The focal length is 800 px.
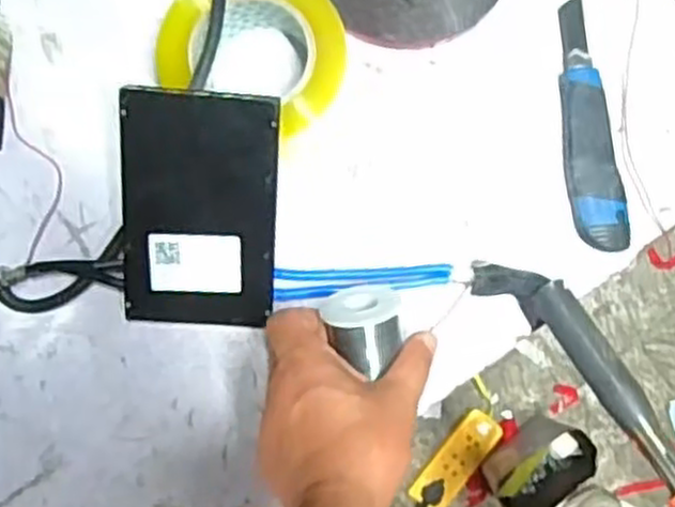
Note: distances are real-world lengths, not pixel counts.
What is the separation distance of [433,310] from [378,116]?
0.154m

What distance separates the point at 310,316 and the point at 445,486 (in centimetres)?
82.0

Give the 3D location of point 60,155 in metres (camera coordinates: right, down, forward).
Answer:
(-0.202, -0.073, 0.617)

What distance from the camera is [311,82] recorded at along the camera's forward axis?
0.570m

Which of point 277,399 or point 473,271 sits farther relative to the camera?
point 473,271

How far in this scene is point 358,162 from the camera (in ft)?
1.980

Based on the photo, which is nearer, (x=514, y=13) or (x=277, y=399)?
(x=277, y=399)

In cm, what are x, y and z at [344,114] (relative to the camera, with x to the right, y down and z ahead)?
(0.6, -10.4, 60.1)

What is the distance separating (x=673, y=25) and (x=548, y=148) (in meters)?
0.140

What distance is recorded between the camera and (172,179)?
54.6 centimetres

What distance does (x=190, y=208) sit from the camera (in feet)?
1.814

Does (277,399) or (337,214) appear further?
(337,214)

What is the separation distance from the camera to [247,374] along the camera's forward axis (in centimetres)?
59.0

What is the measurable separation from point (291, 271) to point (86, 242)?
152mm

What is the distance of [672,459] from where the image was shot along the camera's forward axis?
479mm

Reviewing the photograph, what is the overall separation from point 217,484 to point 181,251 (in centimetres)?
16.5

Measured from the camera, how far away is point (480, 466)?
4.069 ft

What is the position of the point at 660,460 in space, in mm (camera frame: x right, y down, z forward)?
(199, 128, 482)

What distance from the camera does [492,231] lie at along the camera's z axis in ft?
1.944

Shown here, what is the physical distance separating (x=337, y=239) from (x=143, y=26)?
0.219m

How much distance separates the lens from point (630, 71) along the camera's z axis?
1.932ft
